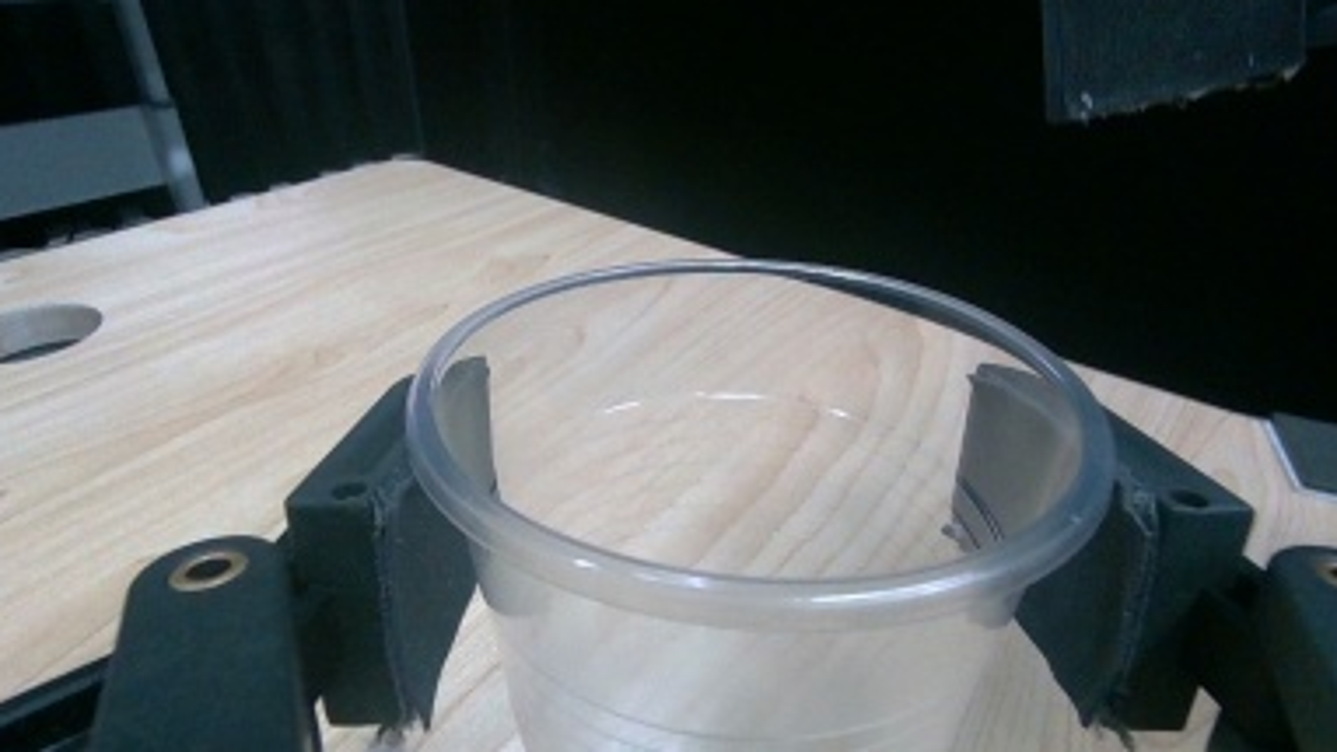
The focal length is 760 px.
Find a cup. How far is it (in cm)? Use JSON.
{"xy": [866, 421], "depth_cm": 13.3}
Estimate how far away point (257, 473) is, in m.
0.233
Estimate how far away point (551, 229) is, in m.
0.408
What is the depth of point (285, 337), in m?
0.303
